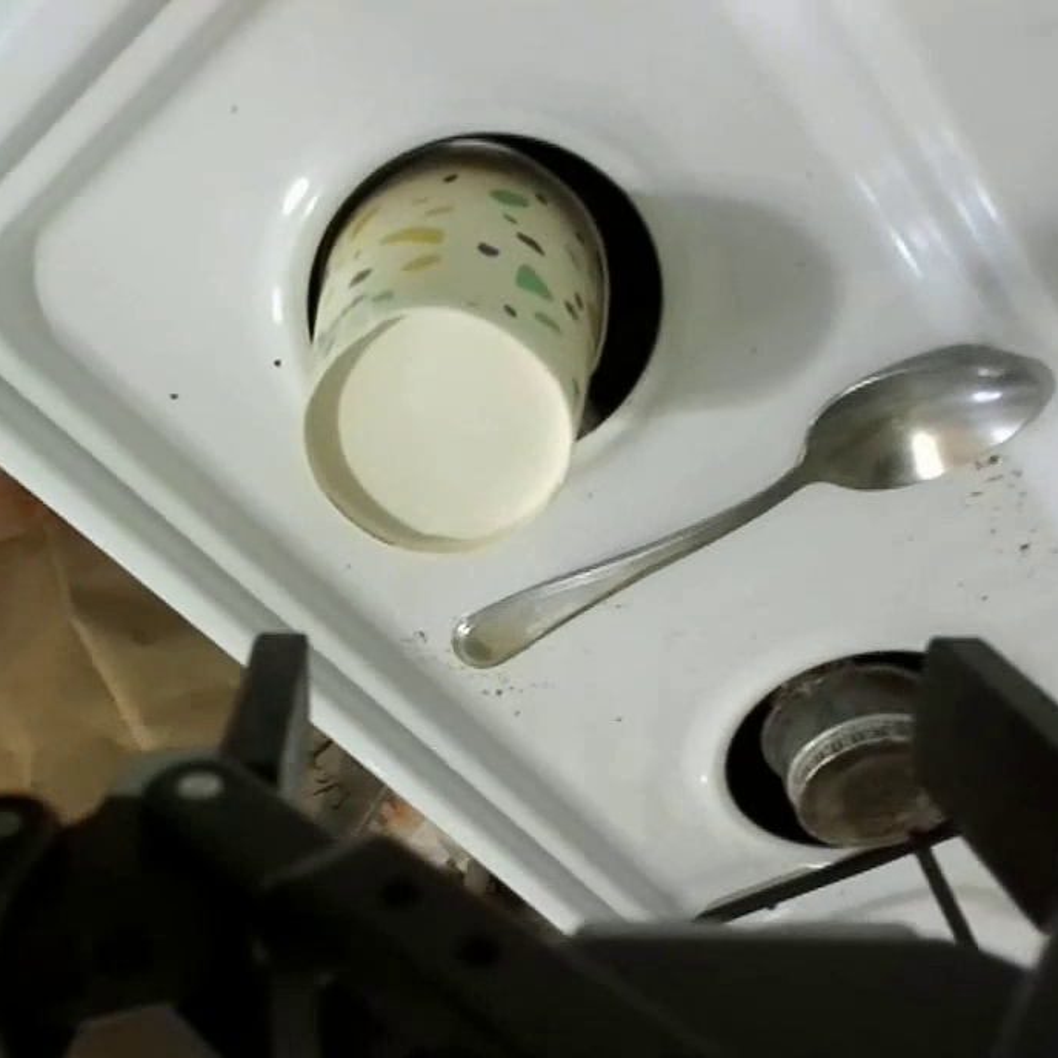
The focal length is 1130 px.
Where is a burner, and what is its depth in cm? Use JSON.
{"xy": [840, 754], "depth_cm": 39.1}
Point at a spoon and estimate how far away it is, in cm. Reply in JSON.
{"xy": [697, 531], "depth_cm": 36.2}
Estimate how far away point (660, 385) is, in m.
0.334
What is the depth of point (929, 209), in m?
0.292
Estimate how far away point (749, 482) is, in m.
0.352
